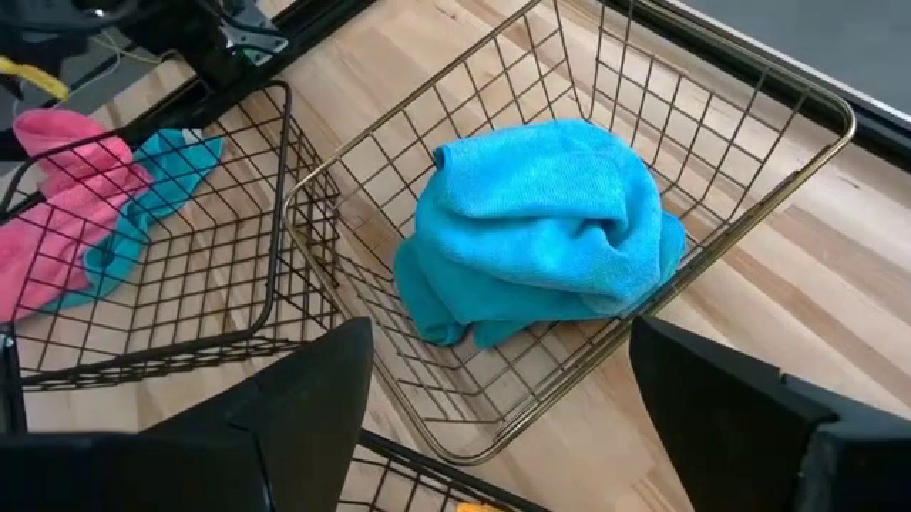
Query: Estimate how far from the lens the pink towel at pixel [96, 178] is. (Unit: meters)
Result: About 0.492 m
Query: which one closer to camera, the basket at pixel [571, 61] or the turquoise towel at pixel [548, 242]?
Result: The turquoise towel
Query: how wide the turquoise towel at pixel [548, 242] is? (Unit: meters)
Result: About 0.141 m
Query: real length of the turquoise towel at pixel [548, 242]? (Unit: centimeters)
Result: About 19.8 cm
